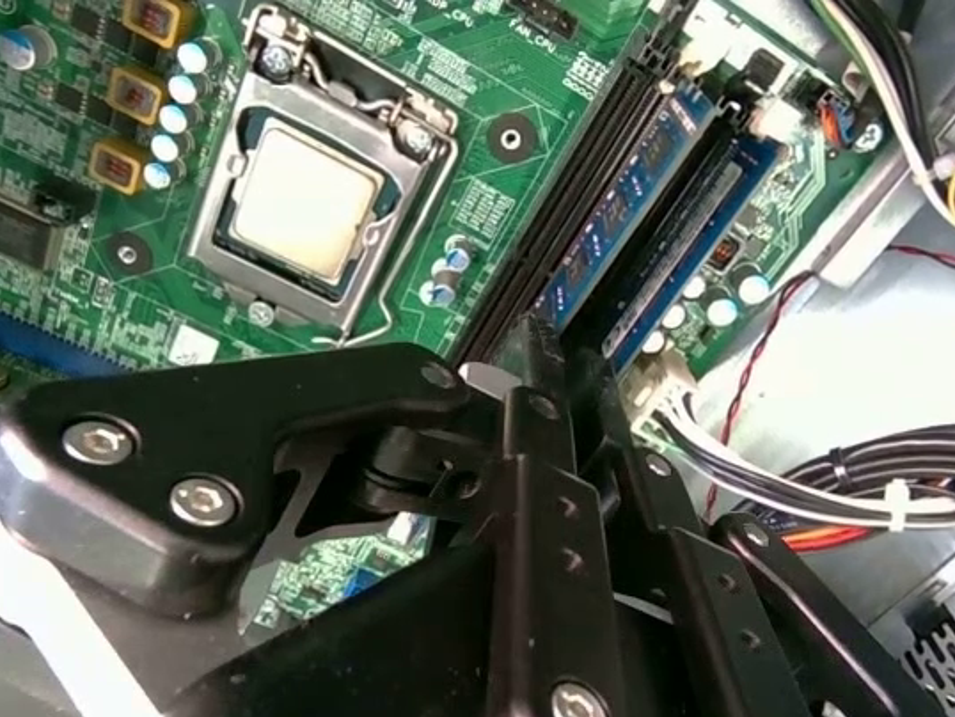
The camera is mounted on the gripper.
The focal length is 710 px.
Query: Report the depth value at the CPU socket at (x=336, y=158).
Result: 17cm
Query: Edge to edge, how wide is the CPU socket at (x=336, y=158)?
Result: 5cm
